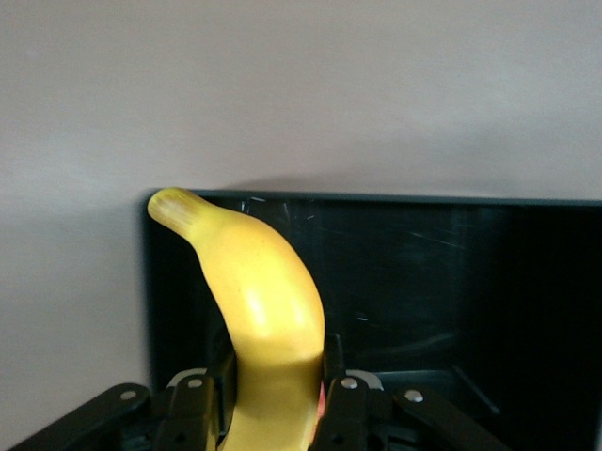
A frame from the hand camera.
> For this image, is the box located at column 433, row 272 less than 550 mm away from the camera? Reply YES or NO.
YES.
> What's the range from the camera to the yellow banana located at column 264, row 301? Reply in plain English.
The yellow banana located at column 264, row 301 is at a depth of 132 mm.
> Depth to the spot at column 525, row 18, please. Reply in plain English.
From where the picture was taken, the spot at column 525, row 18 is about 306 mm away.
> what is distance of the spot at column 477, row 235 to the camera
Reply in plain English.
The depth of the spot at column 477, row 235 is 334 mm.
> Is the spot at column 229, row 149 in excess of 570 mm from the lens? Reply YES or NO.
NO.
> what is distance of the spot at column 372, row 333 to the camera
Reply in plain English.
The camera's distance to the spot at column 372, row 333 comes out to 342 mm.
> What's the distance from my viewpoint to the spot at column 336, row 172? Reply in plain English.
The spot at column 336, row 172 appears at a camera distance of 315 mm.
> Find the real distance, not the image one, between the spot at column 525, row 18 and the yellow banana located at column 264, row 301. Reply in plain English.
The 3D distance between the spot at column 525, row 18 and the yellow banana located at column 264, row 301 comes to 335 mm.
